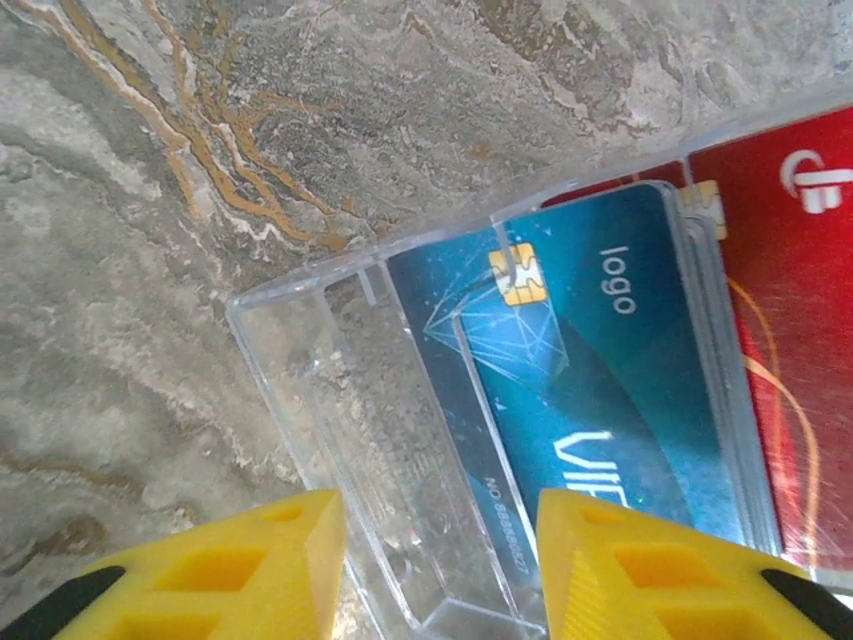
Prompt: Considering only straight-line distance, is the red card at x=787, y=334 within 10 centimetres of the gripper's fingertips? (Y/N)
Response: Y.

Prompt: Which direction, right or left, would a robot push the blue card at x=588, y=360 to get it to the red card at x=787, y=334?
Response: Right.

